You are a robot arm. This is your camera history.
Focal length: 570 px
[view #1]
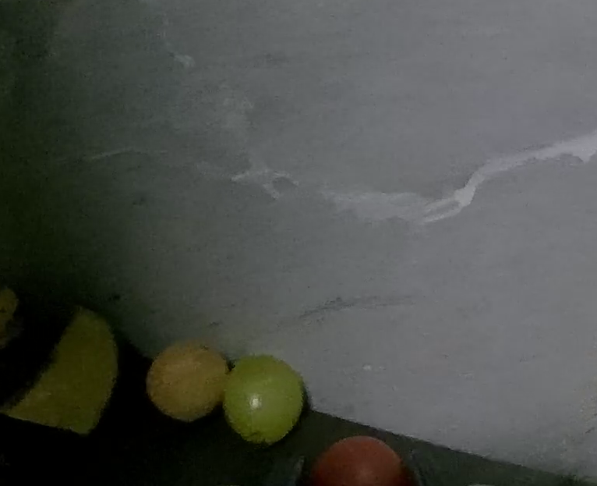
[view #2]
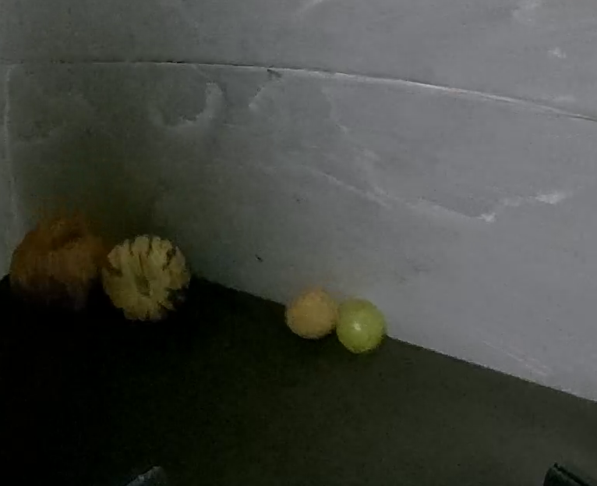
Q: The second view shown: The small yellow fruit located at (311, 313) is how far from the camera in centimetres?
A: 30.2 centimeters.
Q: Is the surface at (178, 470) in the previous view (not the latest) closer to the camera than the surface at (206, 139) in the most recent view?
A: Yes.
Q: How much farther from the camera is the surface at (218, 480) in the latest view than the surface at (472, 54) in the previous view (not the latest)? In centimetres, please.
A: 14.4 centimeters.
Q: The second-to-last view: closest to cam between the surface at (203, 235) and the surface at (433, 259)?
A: The surface at (433, 259).
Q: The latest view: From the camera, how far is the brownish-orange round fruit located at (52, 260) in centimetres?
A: 31.8 centimeters.
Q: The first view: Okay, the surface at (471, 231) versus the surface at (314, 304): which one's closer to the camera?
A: The surface at (471, 231).
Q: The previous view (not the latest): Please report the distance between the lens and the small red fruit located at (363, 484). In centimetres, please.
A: 11.7 centimeters.
